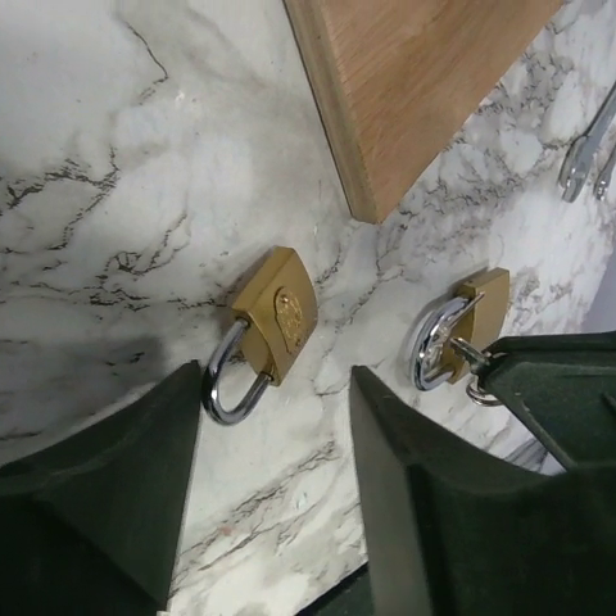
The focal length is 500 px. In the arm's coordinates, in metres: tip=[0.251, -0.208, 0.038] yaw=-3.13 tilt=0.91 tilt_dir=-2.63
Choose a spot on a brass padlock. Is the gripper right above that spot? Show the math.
Brass padlock: at (275, 308)
Where the gripper would land: (234, 355)
Offset right in the image ≈ 0.015 m
Offset up in the image ≈ 0.013 m
Image right, in the arm's axes = (cos(yaw), sin(yaw)) = (cos(-3.13), sin(-3.13)) = (-1.000, -0.012)
Image up, in the arm's axes = (-sin(yaw), cos(yaw)) = (0.012, -1.000)
Move = offset right × image right + offset up × image up = 0.015 × (-1.000, -0.012) + 0.013 × (0.012, -1.000) = (-0.015, -0.013) m
Target = tip + move = (0.251, -0.208) + (-0.015, -0.013) = (0.236, -0.221) m
Distance to move = √((-0.015)² + (-0.013)²) = 0.01985 m
Lined up (within 0.02 m)? 0.01985 < 0.02, so yes
